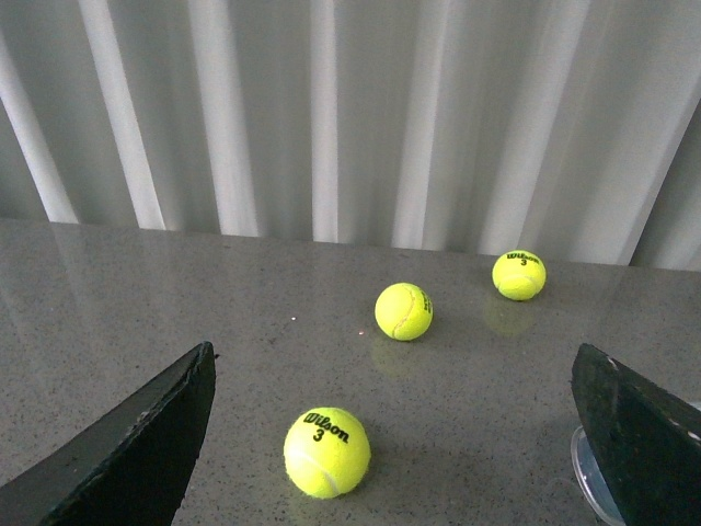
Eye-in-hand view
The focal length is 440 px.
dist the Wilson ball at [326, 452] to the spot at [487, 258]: 0.477m
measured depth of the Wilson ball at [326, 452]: 0.327m
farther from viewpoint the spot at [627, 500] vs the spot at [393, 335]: the spot at [393, 335]
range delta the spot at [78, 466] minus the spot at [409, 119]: -0.549m
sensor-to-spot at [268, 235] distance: 0.738m
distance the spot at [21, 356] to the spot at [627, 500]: 0.564m
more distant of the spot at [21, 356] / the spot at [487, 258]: the spot at [487, 258]
